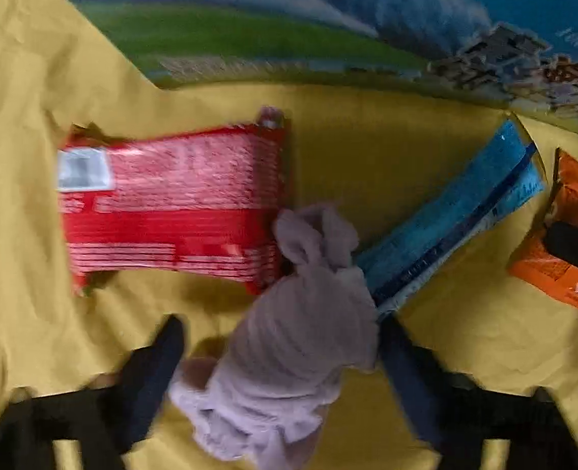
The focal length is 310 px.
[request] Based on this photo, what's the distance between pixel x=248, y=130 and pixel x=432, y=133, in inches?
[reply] About 3.6 in
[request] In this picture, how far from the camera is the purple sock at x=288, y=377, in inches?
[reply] About 3.7 in
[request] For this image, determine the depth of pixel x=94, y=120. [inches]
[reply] About 4.8 in
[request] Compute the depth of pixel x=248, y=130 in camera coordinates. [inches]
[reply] About 4.1 in
